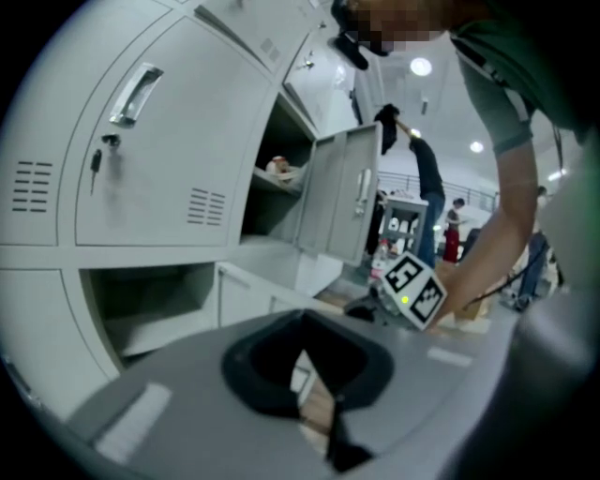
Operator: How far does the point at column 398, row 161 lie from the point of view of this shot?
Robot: Approximately 498cm.
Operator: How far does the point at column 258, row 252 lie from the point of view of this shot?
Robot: Approximately 37cm.
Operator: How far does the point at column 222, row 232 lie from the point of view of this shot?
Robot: Approximately 27cm.
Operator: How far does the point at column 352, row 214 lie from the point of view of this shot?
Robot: Approximately 38cm.
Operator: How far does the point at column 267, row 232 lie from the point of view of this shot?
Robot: Approximately 64cm.
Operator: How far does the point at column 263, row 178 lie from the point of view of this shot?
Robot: Approximately 39cm.
